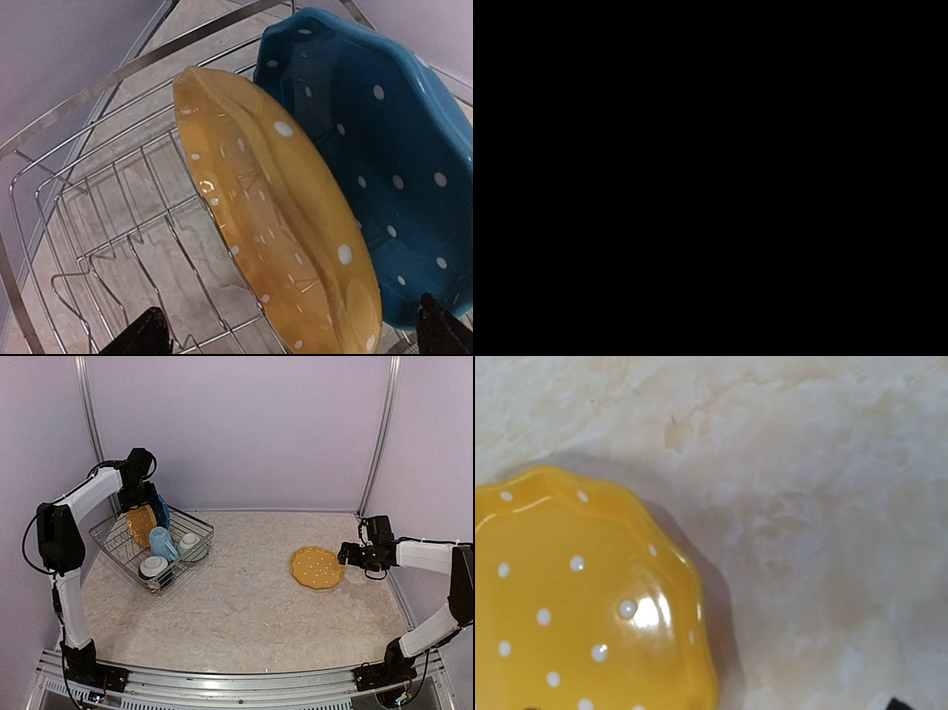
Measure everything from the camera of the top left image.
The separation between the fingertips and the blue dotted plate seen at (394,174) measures 3.5 inches.
